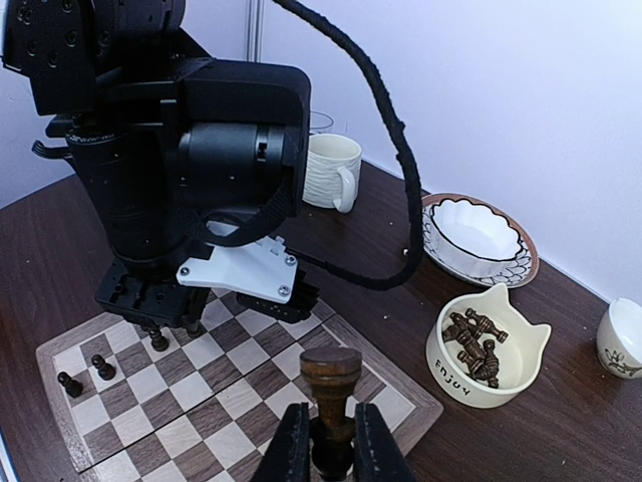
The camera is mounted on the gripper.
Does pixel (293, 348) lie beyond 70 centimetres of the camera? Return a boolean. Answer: False
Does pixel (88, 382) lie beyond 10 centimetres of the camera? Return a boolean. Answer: True
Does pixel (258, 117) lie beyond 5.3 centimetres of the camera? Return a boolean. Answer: True
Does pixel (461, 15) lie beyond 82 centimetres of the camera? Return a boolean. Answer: False
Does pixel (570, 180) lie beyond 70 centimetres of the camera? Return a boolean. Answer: False
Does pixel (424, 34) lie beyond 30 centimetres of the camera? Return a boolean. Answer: True
